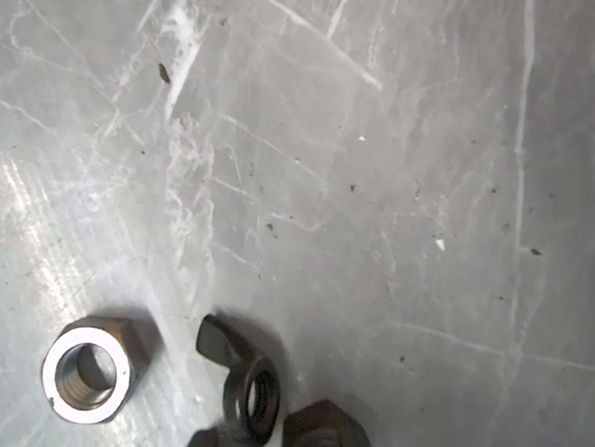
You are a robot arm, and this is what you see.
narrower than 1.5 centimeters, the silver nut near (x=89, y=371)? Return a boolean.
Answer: False
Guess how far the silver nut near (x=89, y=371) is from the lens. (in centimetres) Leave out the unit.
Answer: 13.5
